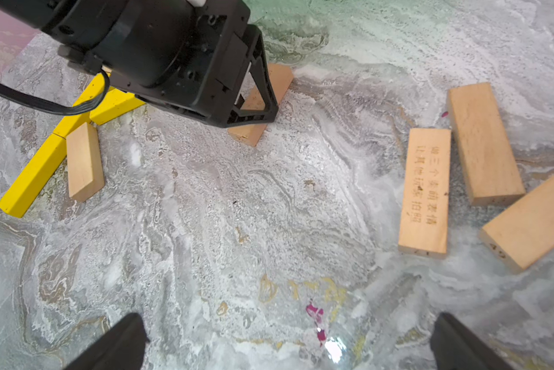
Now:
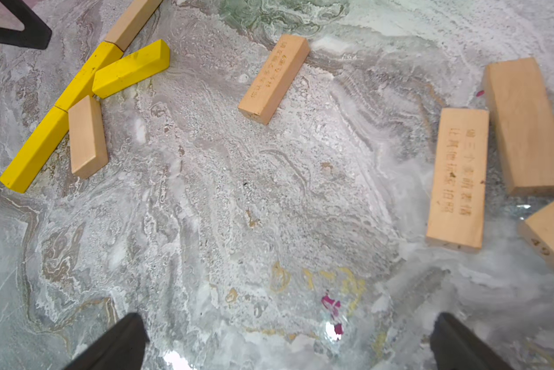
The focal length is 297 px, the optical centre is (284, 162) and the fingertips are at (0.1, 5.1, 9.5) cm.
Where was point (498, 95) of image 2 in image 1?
[458, 116]
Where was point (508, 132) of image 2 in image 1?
[467, 149]
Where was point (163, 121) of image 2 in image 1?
[157, 146]
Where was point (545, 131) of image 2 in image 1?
[499, 147]
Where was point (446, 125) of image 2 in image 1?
[413, 143]
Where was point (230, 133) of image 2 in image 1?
[220, 155]
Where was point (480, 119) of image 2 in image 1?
[443, 138]
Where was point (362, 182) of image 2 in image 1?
[341, 197]
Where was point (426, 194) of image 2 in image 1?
[398, 206]
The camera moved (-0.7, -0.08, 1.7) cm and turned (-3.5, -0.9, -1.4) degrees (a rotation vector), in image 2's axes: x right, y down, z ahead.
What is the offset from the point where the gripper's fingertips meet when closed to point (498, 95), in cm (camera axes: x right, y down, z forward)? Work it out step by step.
Same point in image 1: (458, 116)
Lens distortion: small
Without the rotation = (458, 116) rotated by (3.5, 0.9, 1.4) degrees = (468, 101)
Disparity in x = 468 − 498 = -30 px
Pixels from centre = 468 − 284 = 184 px
Depth = (focal length × move right − pixels from centre × move ahead) / disparity = (297 × (-0.7) − 184 × 1.7) / (-30) = (-207.9 − 312.8) / (-30) = -520.7 / (-30) = 17.4 cm
Right of the camera ≈ 12.6 cm
Down from the camera ≈ -3.6 cm
From the fingertips = (right, down, depth) − fingertips = (12.6, -3.6, 17.4) − (0.1, 5.1, 9.5) = (12.5, -8.7, 7.9) cm
Between the fingers? no
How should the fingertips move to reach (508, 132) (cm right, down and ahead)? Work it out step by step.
Same point in image 1: (467, 149)
Lens distortion: small
Without the rotation = (467, 149) rotated by (3.5, 0.9, 1.4) degrees = (475, 135)
Disparity in x = 475 − 508 = -33 px
Pixels from centre = 475 − 284 = 191 px
Depth = (focal length × move right − pixels from centre × move ahead) / disparity = (297 × (-0.7) − 191 × 1.7) / (-33) = (-207.9 − 324.7) / (-33) = -532.6 / (-33) = 16.1 cm
Right of the camera = (x − centre x) × depth / focal length = (508 − 284) × 16.1 / 297 = 12.1 cm
Down from the camera = (y − centre y) × depth / focal length = (132 − 162) × 16.1 / 297 = -1.6 cm
From the fingertips = (right, down, depth) − fingertips = (12.1, -1.6, 16.1) − (0.1, 5.1, 9.5) = (12.0, -6.7, 6.6) cm
Between the fingers? no
